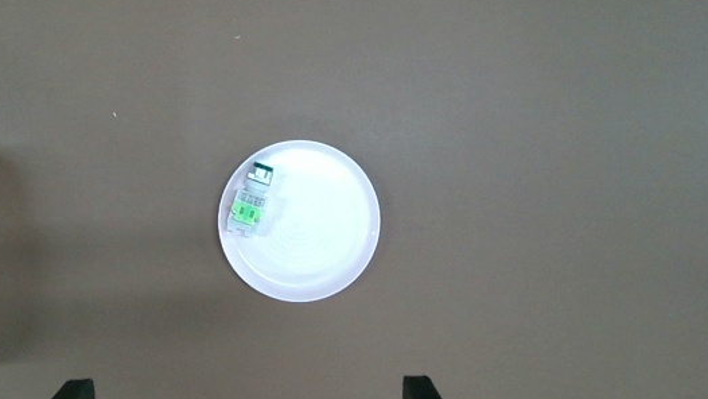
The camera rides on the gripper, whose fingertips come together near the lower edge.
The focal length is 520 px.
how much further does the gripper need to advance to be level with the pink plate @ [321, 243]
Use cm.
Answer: 44 cm.
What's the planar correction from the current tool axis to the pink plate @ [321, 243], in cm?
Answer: Right by 6 cm / down by 4 cm.
